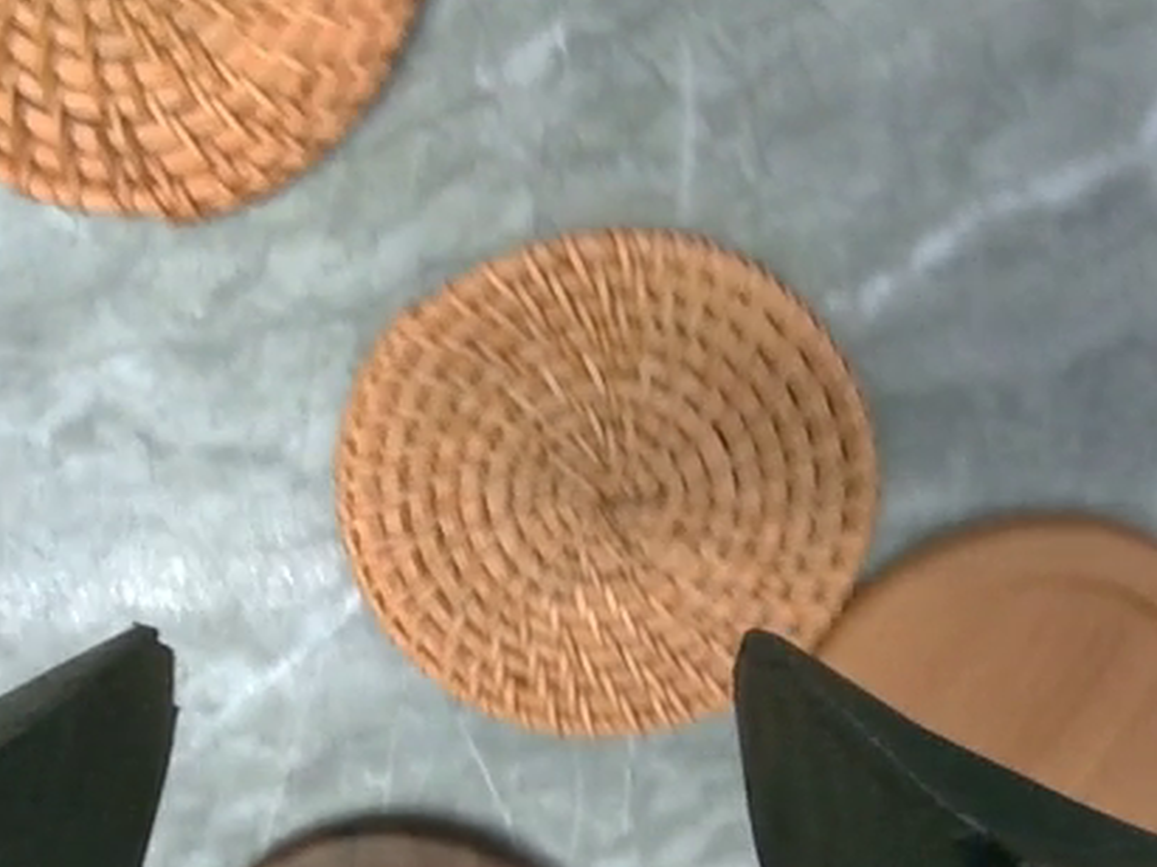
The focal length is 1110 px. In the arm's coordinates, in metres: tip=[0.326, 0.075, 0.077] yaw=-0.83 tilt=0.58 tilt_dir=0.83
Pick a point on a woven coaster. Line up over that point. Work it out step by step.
Woven coaster: at (603, 463)
Going straight down, the gripper lands at: (486, 520)
Offset right in the image ≈ 0.021 m
Offset up in the image ≈ 0.012 m
Image right, in the arm's axes = (cos(yaw), sin(yaw)) = (cos(-0.83), sin(-0.83)) = (0.675, -0.738)
Image up, in the arm's axes = (-sin(yaw), cos(yaw)) = (0.738, 0.675)
Move = offset right × image right + offset up × image up = 0.021 × (0.675, -0.738) + 0.012 × (0.738, 0.675) = (0.023, -0.007) m
Goal = tip + move = (0.326, 0.075) + (0.023, -0.007) = (0.349, 0.068) m
Length of the move = √(0.023² + (-0.007)²) = 0.024 m
Lined up before moving (within 0.02 m)? 0.024 ≥ 0.02, so no
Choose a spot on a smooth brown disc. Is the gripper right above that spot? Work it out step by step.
Smooth brown disc: at (1062, 646)
Going straight down, the gripper lands at: (486, 520)
Offset right in the image ≈ 0.109 m
Offset up in the image ≈ -0.023 m
Image right, in the arm's axes = (cos(yaw), sin(yaw)) = (cos(-0.83), sin(-0.83)) = (0.675, -0.738)
Image up, in the arm's axes = (-sin(yaw), cos(yaw)) = (0.738, 0.675)
Move = offset right × image right + offset up × image up = 0.109 × (0.675, -0.738) + (-0.023) × (0.738, 0.675) = (0.057, -0.096) m
Goal = tip + move = (0.326, 0.075) + (0.057, -0.096) = (0.383, -0.021) m
Length of the move = √(0.057² + (-0.096)²) = 0.112 m
Lined up (within 0.02 m)? 0.112 ≥ 0.02, so no
